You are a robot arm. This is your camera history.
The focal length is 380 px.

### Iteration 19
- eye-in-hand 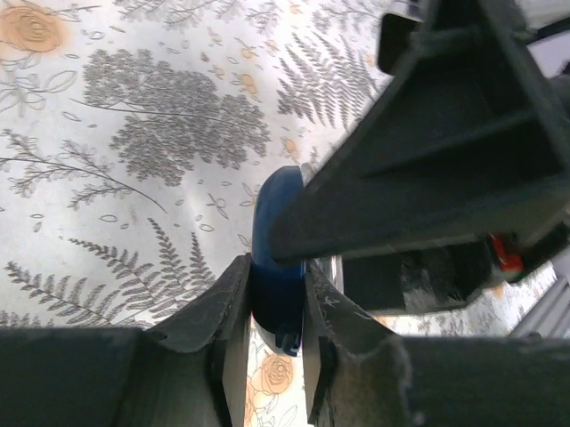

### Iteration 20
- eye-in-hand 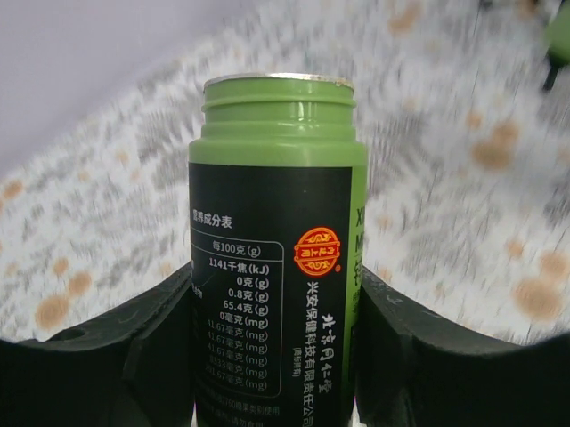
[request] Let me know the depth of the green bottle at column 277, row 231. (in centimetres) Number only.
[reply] 9.0
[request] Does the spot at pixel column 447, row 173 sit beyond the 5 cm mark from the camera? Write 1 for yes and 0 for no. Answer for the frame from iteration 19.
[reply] 1
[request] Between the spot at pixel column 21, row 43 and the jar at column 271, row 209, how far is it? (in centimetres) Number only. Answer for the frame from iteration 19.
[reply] 17.7
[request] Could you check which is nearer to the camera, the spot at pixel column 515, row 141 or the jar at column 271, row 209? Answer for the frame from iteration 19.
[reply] spot at pixel column 515, row 141
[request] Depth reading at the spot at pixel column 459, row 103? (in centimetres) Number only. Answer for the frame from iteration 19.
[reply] 11.9
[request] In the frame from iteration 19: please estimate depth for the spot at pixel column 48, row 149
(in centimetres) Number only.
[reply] 19.6
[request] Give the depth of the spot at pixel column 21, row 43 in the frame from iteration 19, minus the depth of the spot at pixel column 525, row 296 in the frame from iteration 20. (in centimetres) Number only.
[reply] -16.6
